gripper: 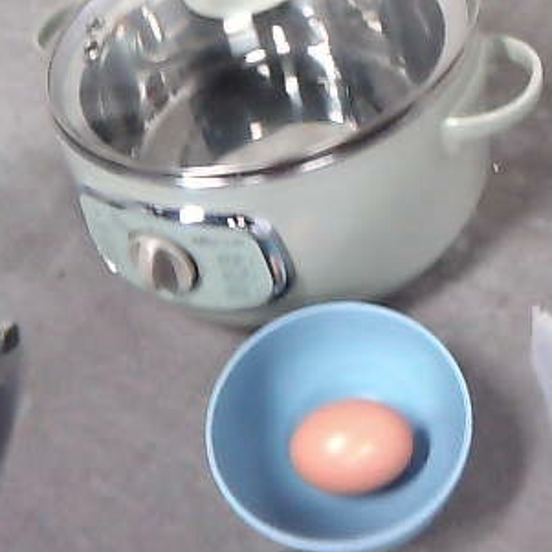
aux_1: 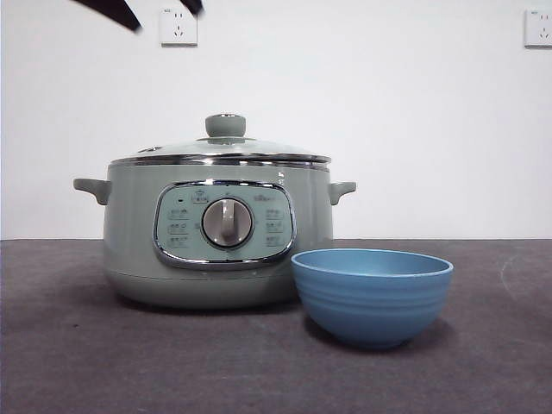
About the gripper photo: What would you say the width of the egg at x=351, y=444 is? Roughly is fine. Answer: about 6 cm
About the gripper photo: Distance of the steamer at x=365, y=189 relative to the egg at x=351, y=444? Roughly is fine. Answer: about 12 cm
